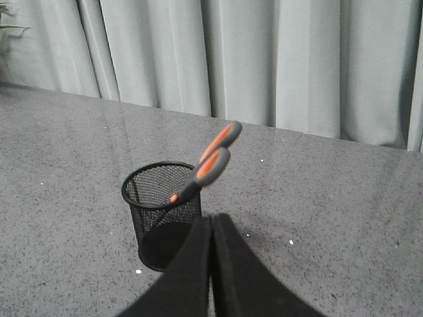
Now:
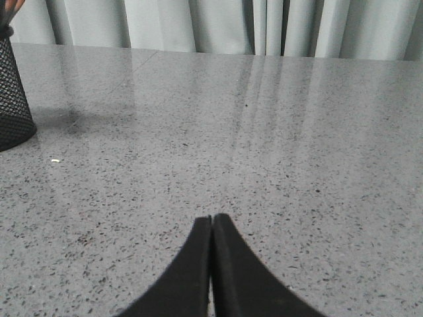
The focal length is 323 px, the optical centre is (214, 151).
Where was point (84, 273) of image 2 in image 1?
out of view
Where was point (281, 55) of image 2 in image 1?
out of view
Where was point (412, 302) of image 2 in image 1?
out of view
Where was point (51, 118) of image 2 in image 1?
hidden
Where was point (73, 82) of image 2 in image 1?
[229, 177]
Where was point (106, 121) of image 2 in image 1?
[260, 243]
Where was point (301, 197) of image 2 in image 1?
out of view
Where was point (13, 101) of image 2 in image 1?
hidden
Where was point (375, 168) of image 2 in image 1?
out of view
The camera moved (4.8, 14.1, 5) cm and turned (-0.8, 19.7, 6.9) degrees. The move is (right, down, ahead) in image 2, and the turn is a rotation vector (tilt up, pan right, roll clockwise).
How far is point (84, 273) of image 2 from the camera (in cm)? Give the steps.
Same point in image 1: out of view, so can't triangulate
Depth by eye ≈ 18.3 cm
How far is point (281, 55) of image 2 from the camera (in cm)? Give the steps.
Same point in image 1: out of view, so can't triangulate
Depth by eye ≈ 62.3 cm
